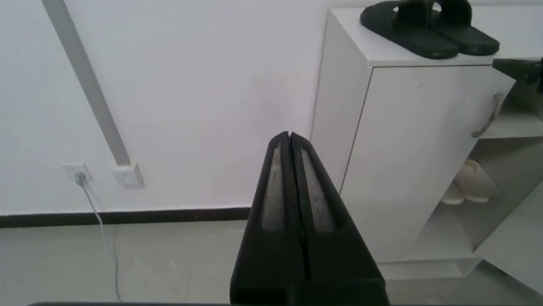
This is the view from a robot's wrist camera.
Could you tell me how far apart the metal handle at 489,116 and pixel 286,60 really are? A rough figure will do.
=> It comes to 37 cm.
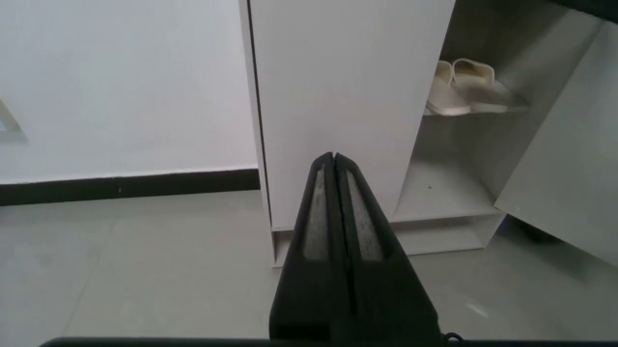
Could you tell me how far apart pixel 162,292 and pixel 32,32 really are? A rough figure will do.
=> It comes to 49 cm.
